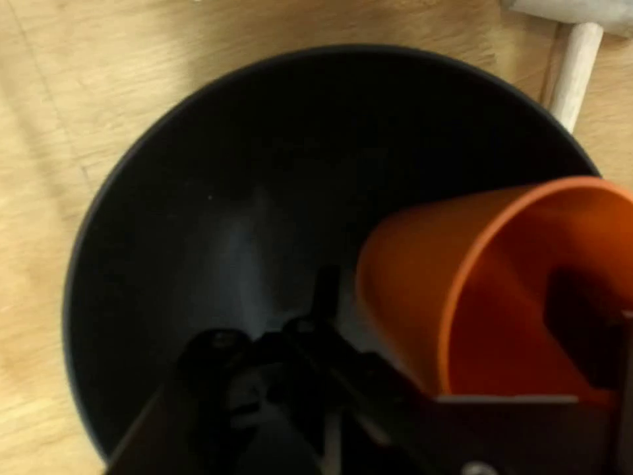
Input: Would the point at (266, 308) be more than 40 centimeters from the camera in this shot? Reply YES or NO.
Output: NO
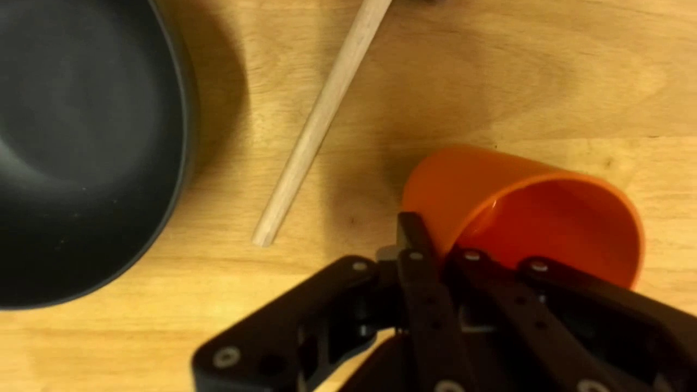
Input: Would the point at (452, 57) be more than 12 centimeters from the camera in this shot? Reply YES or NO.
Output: YES
